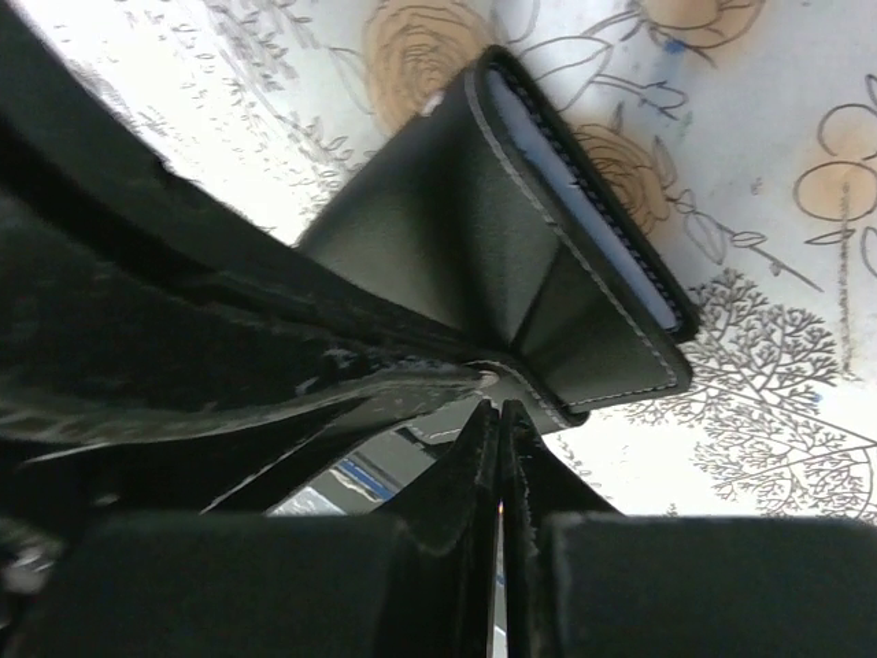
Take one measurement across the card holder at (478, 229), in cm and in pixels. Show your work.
True span ≈ 8.2 cm
Opposite edges: (391, 138), (646, 398)
Span in the image = √((646 − 391)² + (398 − 138)²) = 364 px
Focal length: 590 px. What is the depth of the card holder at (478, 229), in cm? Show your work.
Distance = focal length × true span / span in the image = 590 × 8.2 / 364 = 13.3 cm
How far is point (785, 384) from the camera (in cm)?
12.8
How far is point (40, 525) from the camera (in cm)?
6.5
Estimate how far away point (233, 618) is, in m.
0.030
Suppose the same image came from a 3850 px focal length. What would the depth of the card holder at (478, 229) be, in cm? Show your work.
Distance = focal length × true span / span in the image = 3850 × 8.2 / 364 = 86.7 cm
